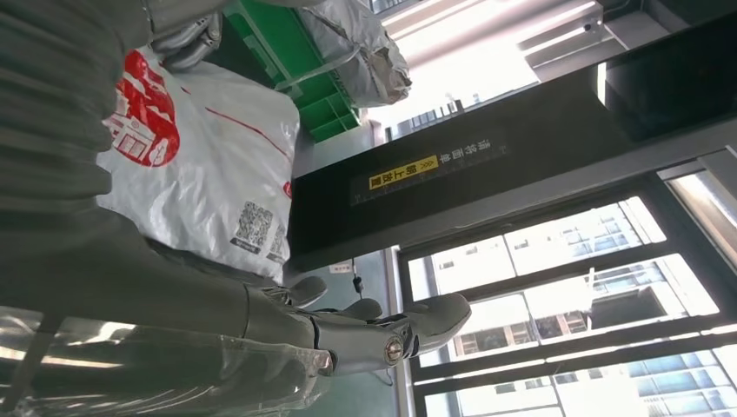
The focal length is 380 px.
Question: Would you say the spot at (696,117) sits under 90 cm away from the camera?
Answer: Yes

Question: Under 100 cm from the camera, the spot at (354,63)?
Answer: Yes

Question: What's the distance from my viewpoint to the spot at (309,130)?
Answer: 67.8 cm

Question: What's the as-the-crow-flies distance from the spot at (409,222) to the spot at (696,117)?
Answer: 29.0 cm

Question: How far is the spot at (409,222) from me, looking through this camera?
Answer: 42.8 cm

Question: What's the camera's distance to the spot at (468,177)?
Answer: 42.2 cm

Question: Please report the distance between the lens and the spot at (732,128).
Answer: 34.5 cm

